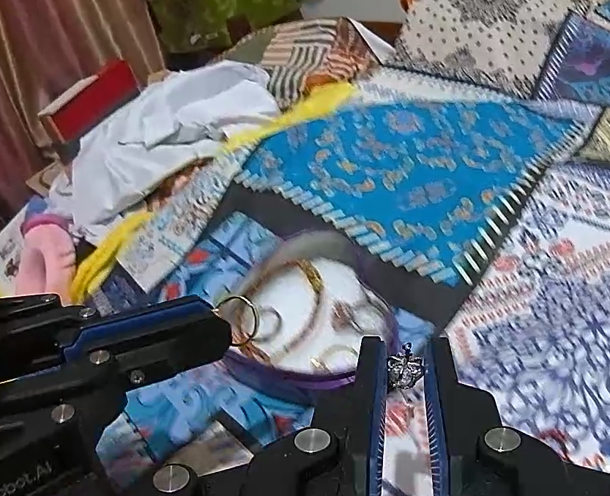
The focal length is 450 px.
Along the viewing direction, how far away is pixel [572, 384]? In inches, please.
=> 6.2
Range to pixel [313, 430]? In inches, please.
=> 3.1
How far is pixel [117, 99] from me, looking through this camera? In inches, please.
=> 43.8
